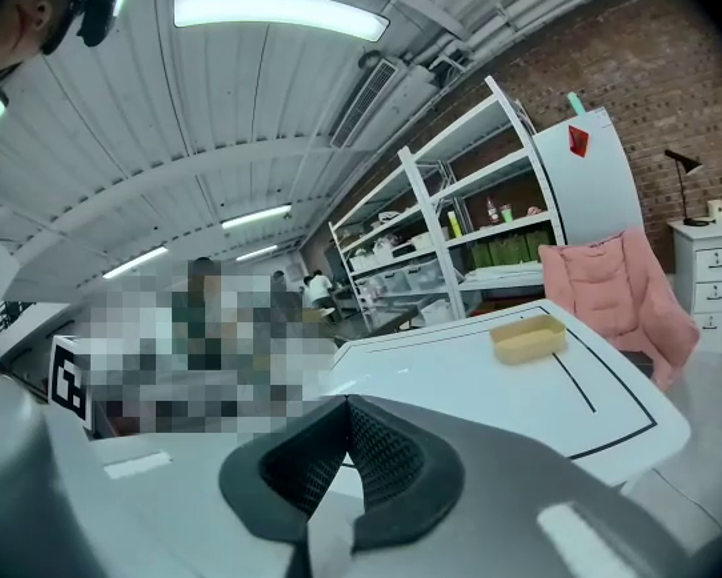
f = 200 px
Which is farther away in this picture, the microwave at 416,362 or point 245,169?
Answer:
can't see any microwave
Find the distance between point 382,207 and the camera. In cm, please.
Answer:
roughly 316cm
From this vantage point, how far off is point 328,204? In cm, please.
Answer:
roughly 464cm
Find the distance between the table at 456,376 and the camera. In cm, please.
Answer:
roughly 42cm
